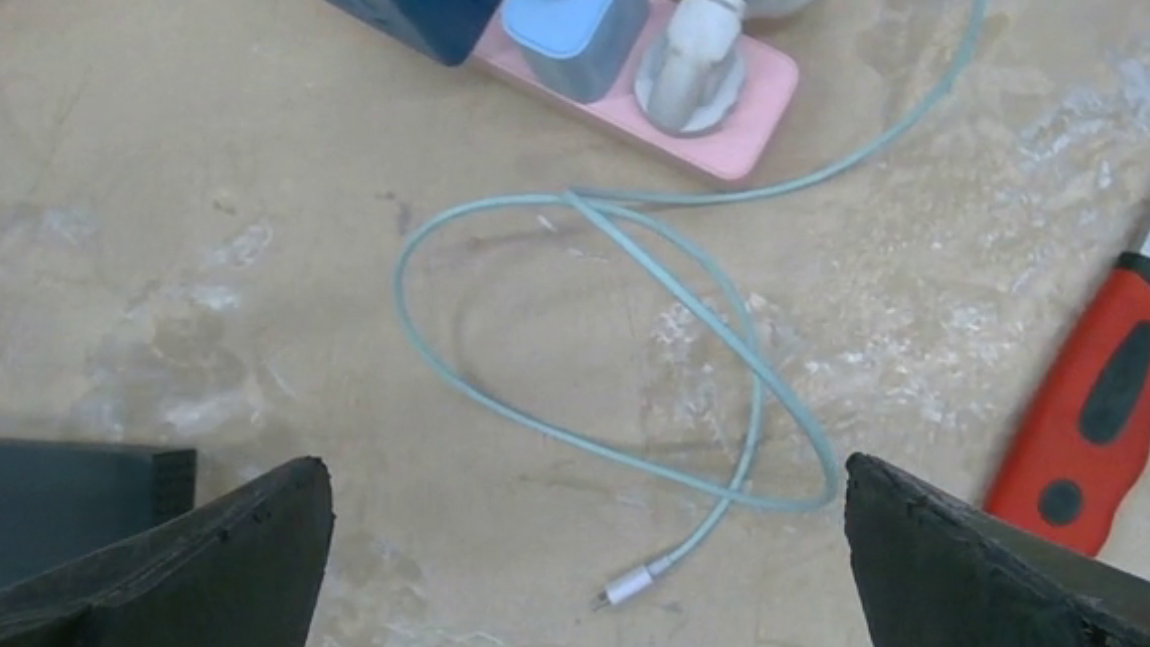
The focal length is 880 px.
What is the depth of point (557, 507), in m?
0.301
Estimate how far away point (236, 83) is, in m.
0.330
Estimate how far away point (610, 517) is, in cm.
29.8
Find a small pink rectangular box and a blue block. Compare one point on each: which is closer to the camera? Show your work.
Small pink rectangular box: pixel (720, 153), depth ≈ 27.3 cm
Blue block: pixel (571, 29), depth ≈ 23.8 cm
Comparison: 23.8 < 27.3
Answer: blue block
